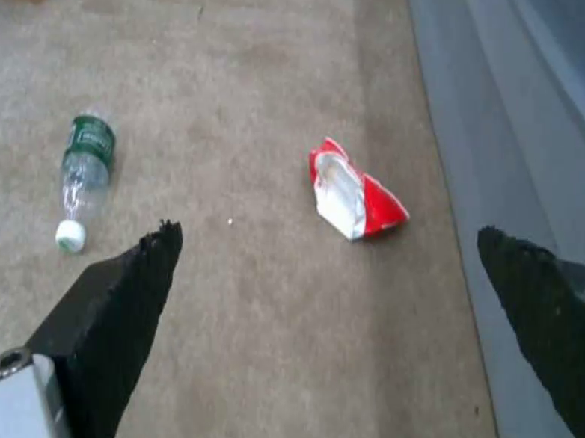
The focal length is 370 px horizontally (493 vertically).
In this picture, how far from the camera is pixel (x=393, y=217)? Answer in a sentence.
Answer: The camera sees pixel (x=393, y=217) at a depth of 51.1 centimeters.
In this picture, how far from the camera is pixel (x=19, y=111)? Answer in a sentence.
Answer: The camera sees pixel (x=19, y=111) at a depth of 63.6 centimeters.
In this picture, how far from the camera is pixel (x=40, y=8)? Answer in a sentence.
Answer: The camera sees pixel (x=40, y=8) at a depth of 79.5 centimeters.
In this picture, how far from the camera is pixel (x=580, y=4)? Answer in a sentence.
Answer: The camera sees pixel (x=580, y=4) at a depth of 29.3 centimeters.
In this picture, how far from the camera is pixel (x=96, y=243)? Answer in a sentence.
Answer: The camera sees pixel (x=96, y=243) at a depth of 50.8 centimeters.
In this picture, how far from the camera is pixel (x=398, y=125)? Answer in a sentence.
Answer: The camera sees pixel (x=398, y=125) at a depth of 64.9 centimeters.
